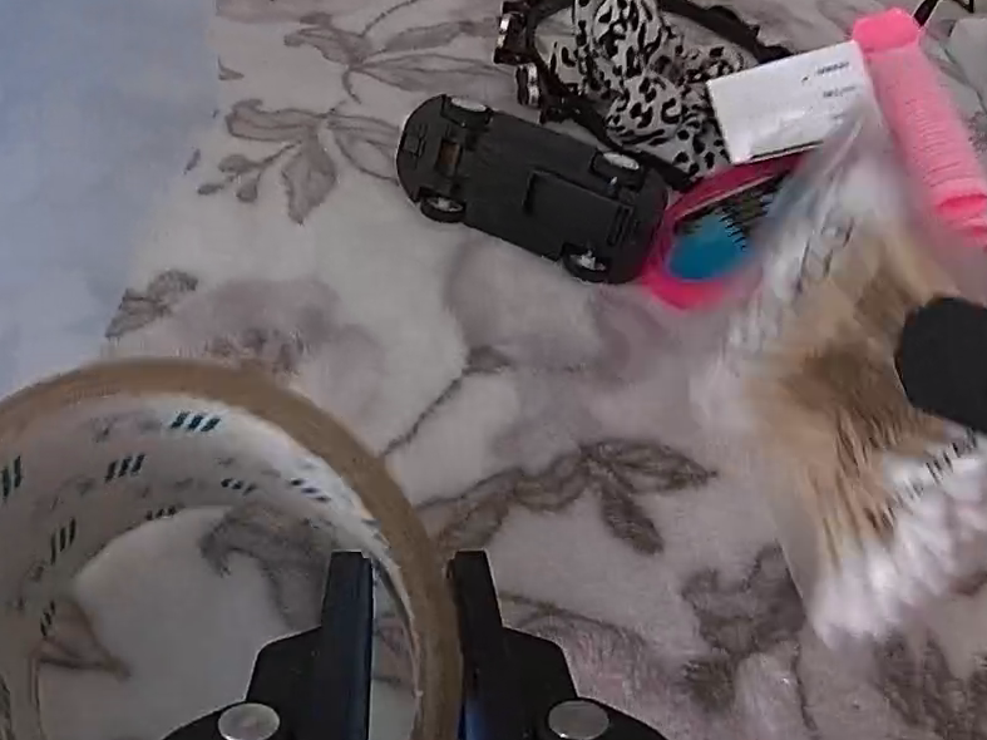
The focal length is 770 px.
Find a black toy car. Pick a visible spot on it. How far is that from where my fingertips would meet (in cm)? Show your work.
Where the fingertips would meet: at (396, 578), depth ≈ 13.1 cm
Black toy car: at (572, 202), depth ≈ 19.5 cm
Forward = object depth − fingertip depth = 19.5 − 13.1 = 6.4 cm
Right of the fingertips ≈ 4.6 cm
Down from the fingertips ≈ -8.1 cm
Total distance = √(forward² + right² + down²) = √(6.4² + 4.6² + (-8.1)²) = 11.3 cm
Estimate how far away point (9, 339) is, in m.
0.175
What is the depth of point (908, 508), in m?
0.101
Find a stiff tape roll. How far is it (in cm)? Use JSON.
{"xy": [84, 457], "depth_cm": 12.5}
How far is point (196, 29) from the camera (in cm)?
20.4
